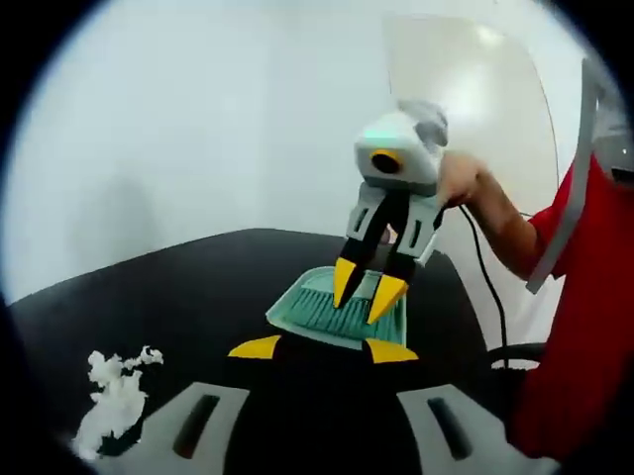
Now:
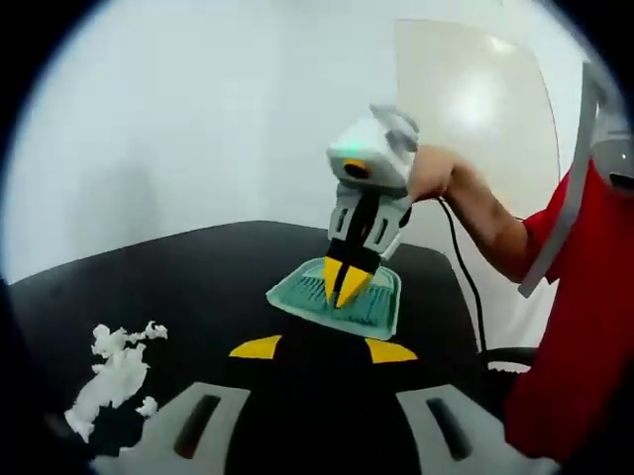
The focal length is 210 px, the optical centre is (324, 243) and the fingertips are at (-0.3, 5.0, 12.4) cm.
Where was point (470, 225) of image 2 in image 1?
[485, 223]
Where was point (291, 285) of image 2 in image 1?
[295, 300]
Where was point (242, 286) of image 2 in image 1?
[248, 293]
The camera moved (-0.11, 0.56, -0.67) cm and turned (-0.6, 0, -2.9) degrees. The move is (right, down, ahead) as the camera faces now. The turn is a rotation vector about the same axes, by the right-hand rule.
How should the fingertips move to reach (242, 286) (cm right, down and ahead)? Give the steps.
Same point in image 1: (248, 293)
Lens distortion: small
Corrected for the turn = (248, 293) rotated by (0.6, 0, 2.9) degrees = (246, 287)
Disparity in x = 246 - 242 = 4 px, too small to triangulate
Depth by eye: about 27.0 cm
Right of the camera: about -11.4 cm
Down from the camera: about 5.9 cm
From the fingertips = (right, down, depth) - fingertips = (-11.4, 5.9, 27.0) - (-0.3, 5.0, 12.4) = (-11.1, 0.9, 14.6) cm
Would the fingertips close on that exact spot? no
